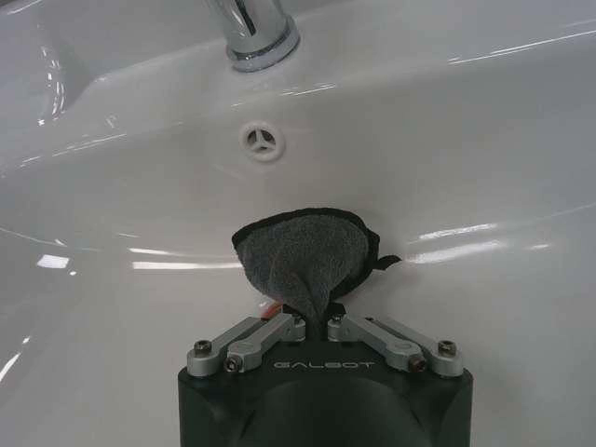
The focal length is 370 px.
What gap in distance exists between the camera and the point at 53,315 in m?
0.314

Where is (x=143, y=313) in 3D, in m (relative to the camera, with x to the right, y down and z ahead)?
(-0.123, 0.073, 0.299)

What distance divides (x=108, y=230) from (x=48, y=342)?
113mm

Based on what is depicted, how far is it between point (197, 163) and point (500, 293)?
8.22 inches

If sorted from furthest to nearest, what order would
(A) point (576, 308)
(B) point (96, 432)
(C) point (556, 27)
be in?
(B) point (96, 432), (A) point (576, 308), (C) point (556, 27)

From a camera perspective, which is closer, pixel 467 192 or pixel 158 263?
pixel 467 192

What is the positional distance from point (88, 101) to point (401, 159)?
24.9cm

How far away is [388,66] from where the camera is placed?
191mm

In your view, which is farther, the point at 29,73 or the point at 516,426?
the point at 29,73

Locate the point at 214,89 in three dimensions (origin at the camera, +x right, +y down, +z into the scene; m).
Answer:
(-0.051, -0.087, 0.236)

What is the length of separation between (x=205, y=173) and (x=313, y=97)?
0.090 m

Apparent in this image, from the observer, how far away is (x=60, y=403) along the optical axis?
280mm

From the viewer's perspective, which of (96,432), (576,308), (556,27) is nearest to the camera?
(556,27)

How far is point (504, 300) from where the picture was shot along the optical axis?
22.0 centimetres

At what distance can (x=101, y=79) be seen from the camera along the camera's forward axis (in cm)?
29.8

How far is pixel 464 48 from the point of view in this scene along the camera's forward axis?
178 mm

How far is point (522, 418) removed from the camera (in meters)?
0.185

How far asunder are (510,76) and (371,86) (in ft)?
0.212

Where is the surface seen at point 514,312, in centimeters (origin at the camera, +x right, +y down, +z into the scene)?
(13.1, 5.3, 21.5)

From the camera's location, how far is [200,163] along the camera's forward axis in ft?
0.793

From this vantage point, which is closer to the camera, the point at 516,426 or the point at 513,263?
the point at 516,426

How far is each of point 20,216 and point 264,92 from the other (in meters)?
0.232

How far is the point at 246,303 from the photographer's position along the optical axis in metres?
0.275
